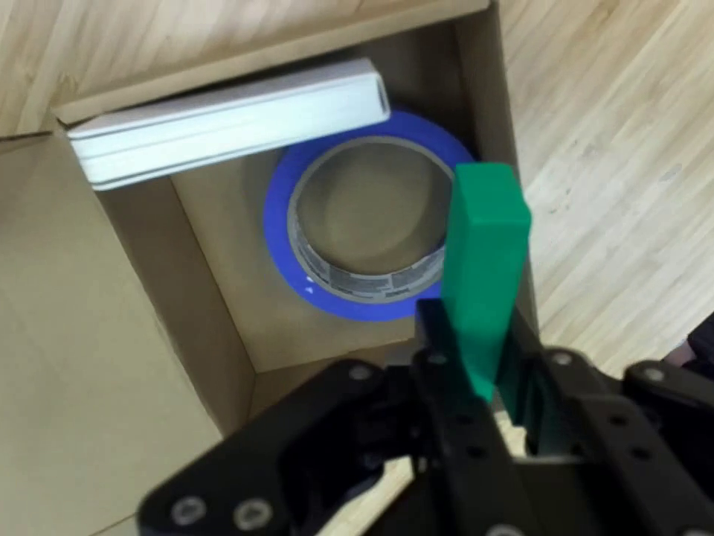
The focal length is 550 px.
depth of the green block seen at column 487, row 249
Answer:
The range from the camera to the green block seen at column 487, row 249 is 5.1 inches.
Distance of point column 412, row 375 from the lens?
Answer:
The image puts point column 412, row 375 at a depth of 4.8 inches.
Please identify which of point column 62, row 117 and point column 39, row 507 is nearest the camera.
Answer:
In the comparison between point column 62, row 117 and point column 39, row 507, the closer to the camera is point column 62, row 117.
Of the two, point column 425, row 313 and point column 359, row 228, which is closest to the camera?
Answer:
Measured from the camera, the closer of point column 425, row 313 and point column 359, row 228 is point column 425, row 313.
how far away is point column 268, row 297 from the camera in this shot
Answer:
Along the camera's viewing axis, point column 268, row 297 is 11.5 inches out.
